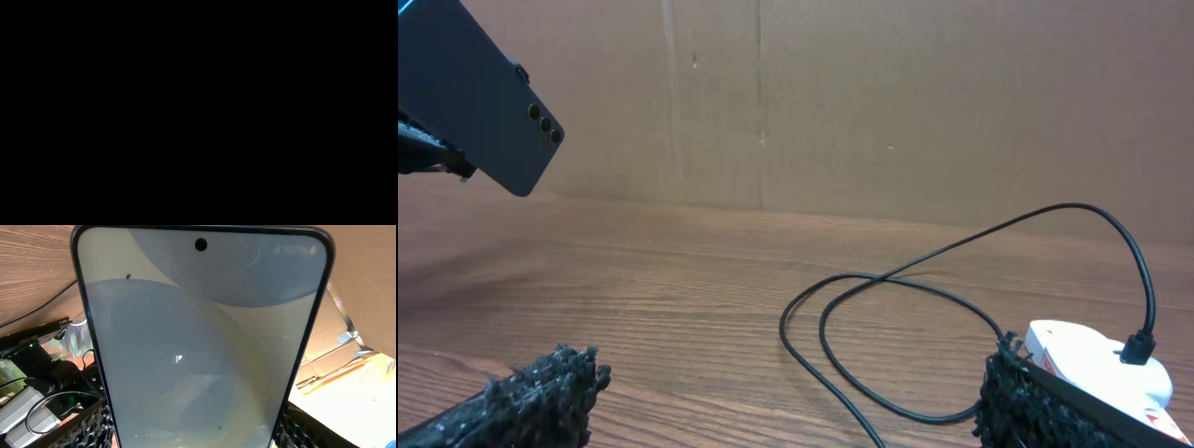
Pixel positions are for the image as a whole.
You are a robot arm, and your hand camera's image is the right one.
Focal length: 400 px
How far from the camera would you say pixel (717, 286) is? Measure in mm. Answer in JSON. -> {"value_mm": 464}
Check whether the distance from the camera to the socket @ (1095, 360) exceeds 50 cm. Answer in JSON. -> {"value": false}
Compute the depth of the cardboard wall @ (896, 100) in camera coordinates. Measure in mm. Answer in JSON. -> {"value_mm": 560}
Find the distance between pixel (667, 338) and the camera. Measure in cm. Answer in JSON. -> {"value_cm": 38.0}
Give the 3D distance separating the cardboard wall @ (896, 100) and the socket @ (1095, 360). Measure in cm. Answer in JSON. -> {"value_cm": 39.4}
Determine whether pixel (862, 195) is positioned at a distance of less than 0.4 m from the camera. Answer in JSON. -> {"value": false}
